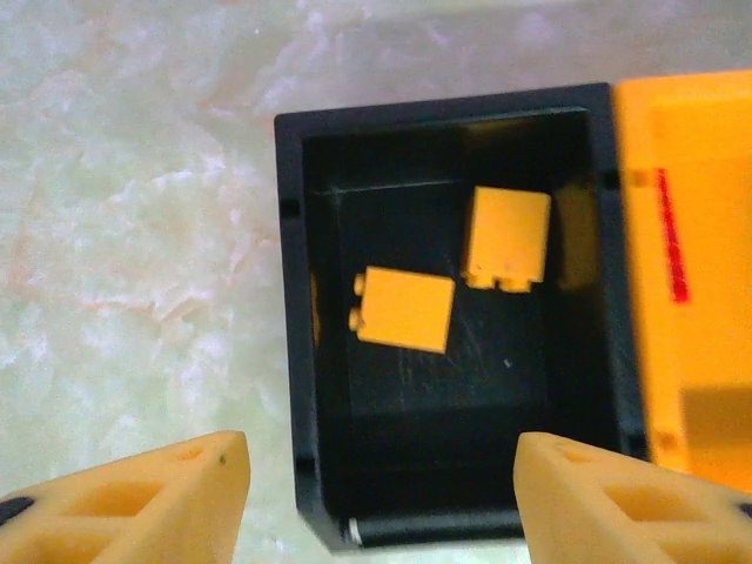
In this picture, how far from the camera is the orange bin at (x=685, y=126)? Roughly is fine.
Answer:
The depth is 18 centimeters.
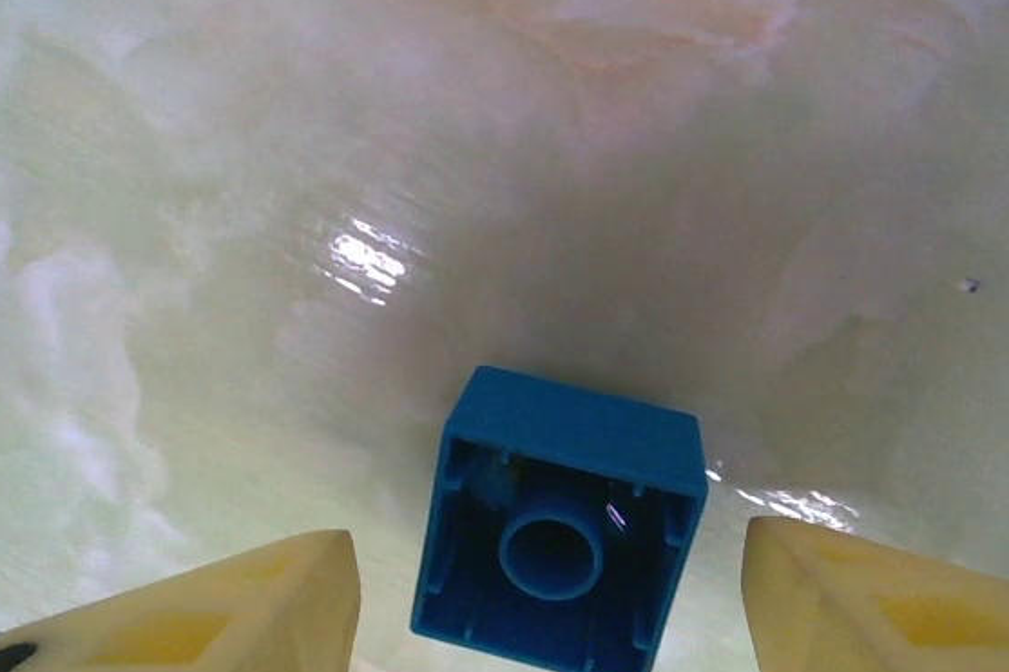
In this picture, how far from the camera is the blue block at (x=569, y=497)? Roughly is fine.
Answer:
The depth is 9 centimeters.
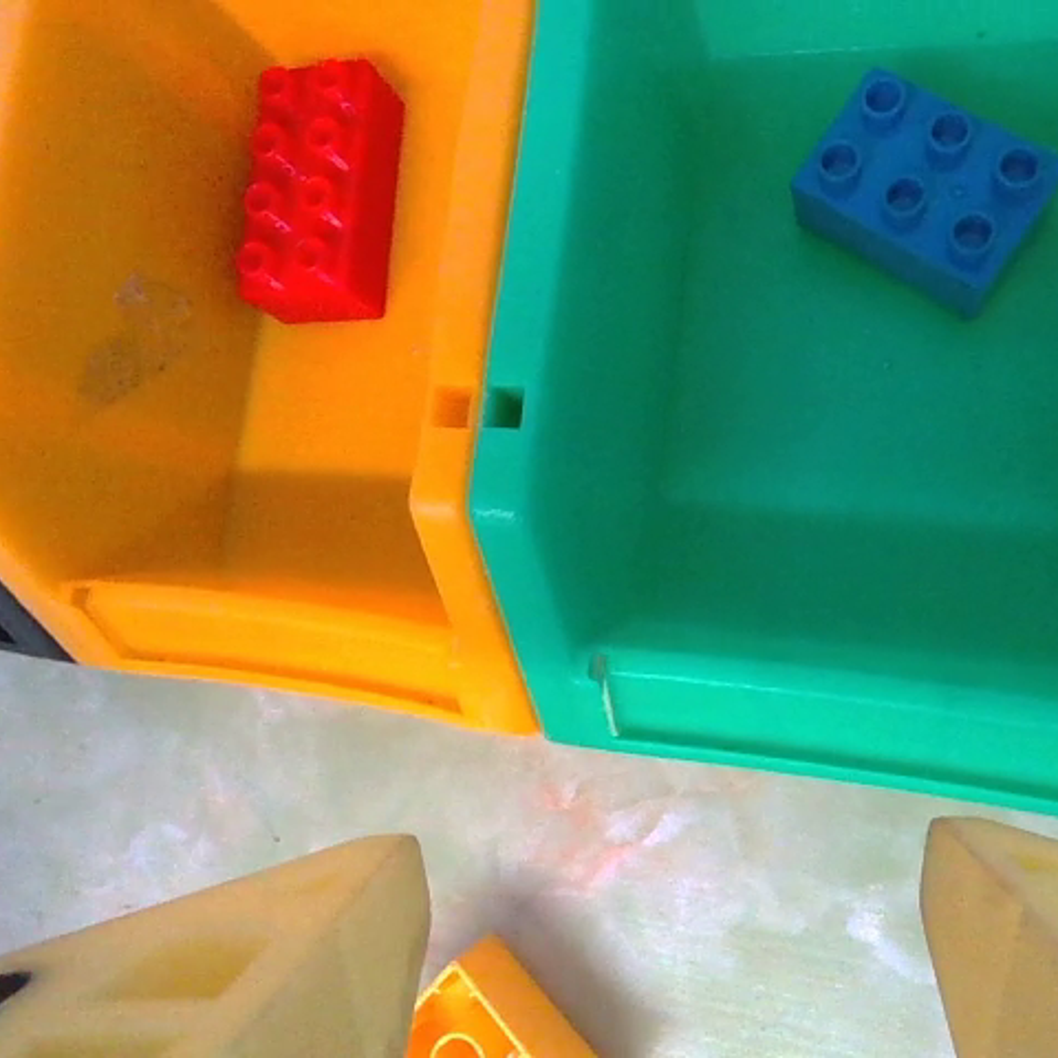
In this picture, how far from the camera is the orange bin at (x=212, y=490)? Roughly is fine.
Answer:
The depth is 23 centimeters.
